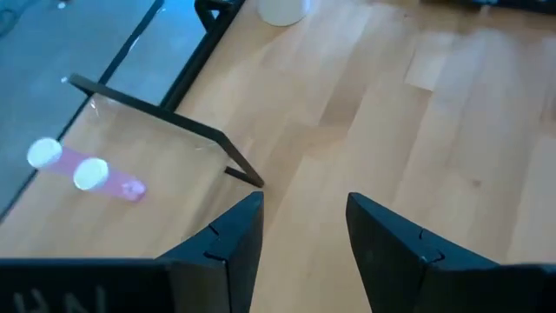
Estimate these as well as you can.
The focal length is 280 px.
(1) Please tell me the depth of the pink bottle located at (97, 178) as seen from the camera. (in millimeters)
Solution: Approximately 225 millimeters.
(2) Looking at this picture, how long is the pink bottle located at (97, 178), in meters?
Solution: Approximately 0.063 meters.
